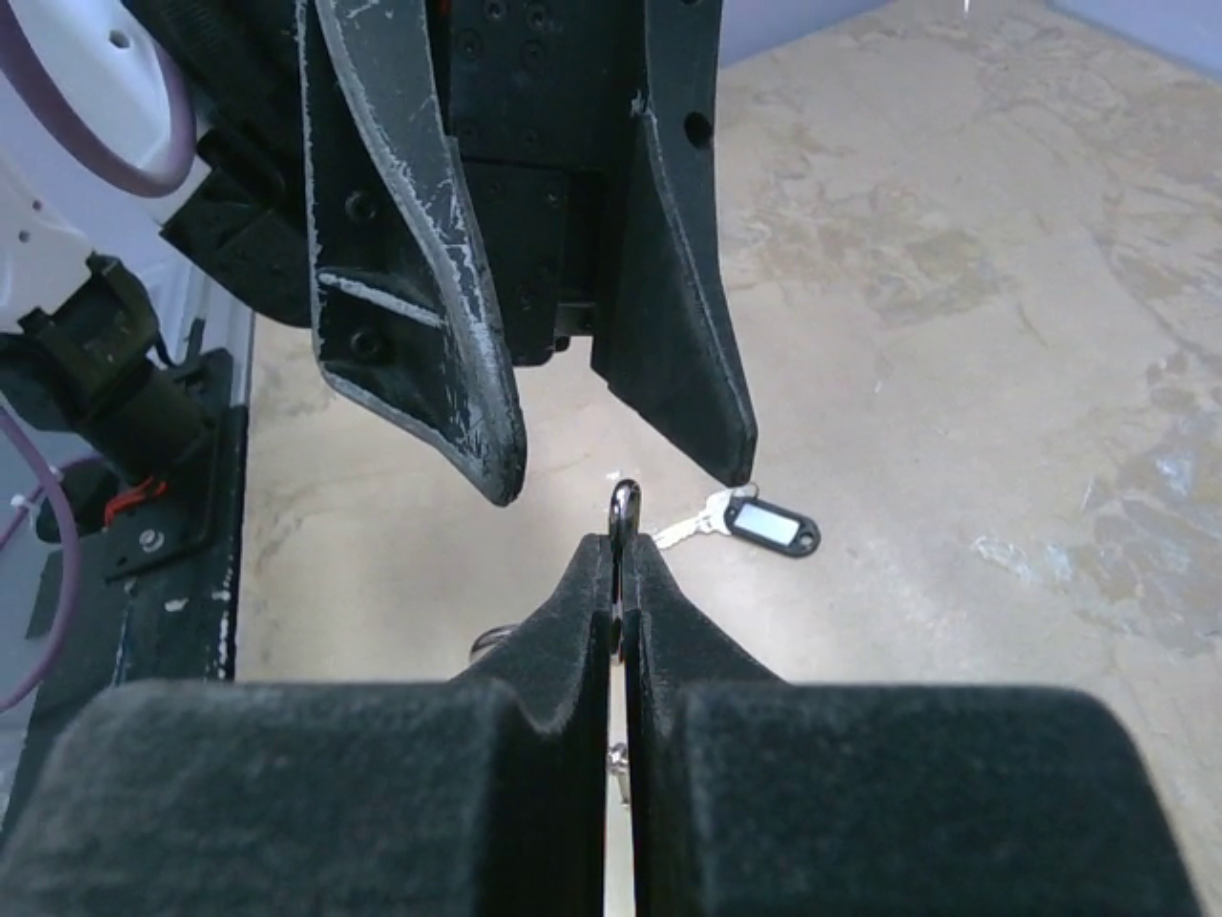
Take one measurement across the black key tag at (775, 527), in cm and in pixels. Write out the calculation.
Physical size ~ 4.8 cm
Endpoints: (726, 509), (819, 545)
Size in pixels = sqrt((819 - 726)**2 + (545 - 509)**2) = 100 px
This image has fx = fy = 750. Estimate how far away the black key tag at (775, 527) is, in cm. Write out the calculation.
Distance = focal length * physical size / size in pixels = 750 * 4.8 / 100 = 36.0 cm
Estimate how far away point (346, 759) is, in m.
0.032
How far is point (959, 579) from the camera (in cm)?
32.8
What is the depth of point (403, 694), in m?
0.034
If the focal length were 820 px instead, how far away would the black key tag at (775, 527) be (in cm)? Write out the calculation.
Distance = focal length * physical size / size in pixels = 820 * 4.8 / 100 = 39.4 cm
